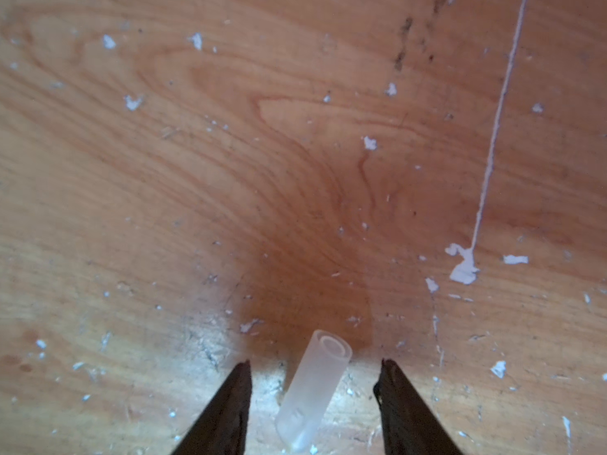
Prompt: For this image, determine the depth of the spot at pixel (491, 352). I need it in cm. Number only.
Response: 11

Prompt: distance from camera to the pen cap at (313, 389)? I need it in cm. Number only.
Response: 11

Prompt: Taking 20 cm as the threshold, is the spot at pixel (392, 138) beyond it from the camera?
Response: no

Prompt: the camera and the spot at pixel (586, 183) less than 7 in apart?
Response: yes

